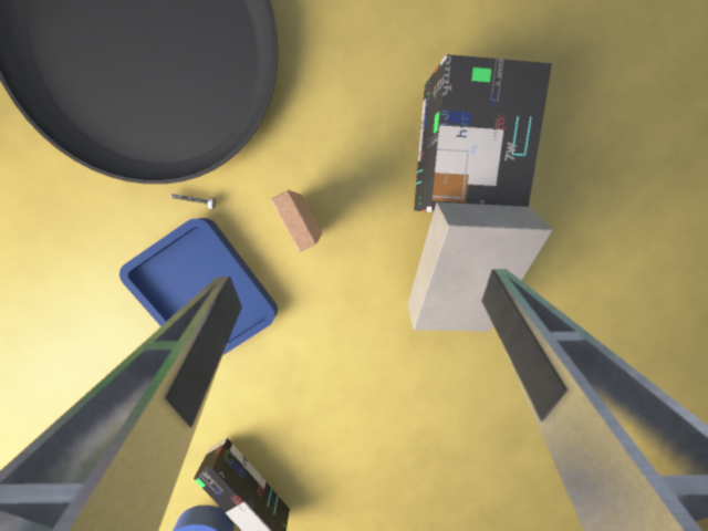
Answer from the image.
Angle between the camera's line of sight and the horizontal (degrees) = 78
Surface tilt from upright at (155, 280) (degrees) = 90
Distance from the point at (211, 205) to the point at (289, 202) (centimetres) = 9.6
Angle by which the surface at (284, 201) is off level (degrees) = 1
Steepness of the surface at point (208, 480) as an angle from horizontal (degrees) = 0
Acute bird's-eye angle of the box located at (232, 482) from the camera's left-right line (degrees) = 58
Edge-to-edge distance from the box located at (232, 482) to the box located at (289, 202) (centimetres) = 21.2
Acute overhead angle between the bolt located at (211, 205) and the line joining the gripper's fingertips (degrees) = 12
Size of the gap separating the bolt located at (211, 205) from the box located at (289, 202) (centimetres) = 5.9
